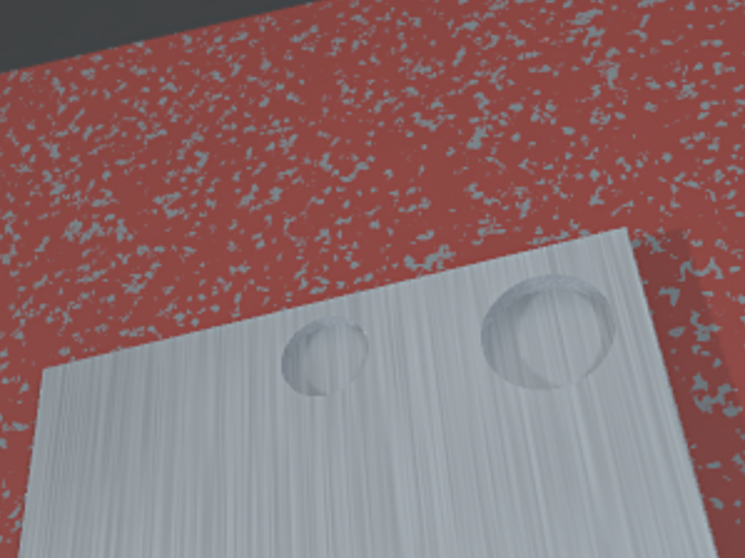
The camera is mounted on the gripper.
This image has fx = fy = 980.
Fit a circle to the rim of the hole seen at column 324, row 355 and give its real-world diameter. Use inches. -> 1
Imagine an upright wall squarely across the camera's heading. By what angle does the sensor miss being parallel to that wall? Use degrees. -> 50
